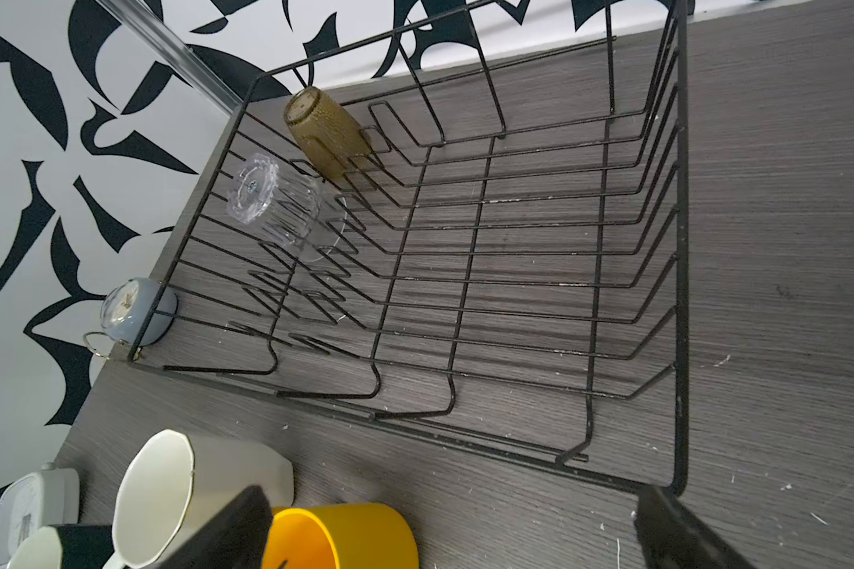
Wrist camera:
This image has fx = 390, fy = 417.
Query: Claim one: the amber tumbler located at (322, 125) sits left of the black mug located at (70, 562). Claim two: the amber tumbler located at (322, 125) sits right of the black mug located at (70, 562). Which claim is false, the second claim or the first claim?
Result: the first claim
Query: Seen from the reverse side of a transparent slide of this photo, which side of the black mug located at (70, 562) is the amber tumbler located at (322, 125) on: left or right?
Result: left
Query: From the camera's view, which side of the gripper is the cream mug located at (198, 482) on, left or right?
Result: left
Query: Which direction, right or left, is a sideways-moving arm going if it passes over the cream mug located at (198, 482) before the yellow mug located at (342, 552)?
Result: right
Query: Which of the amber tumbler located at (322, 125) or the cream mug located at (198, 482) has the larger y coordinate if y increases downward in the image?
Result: the cream mug
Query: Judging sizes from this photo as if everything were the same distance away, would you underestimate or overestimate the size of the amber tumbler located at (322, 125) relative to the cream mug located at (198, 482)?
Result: underestimate
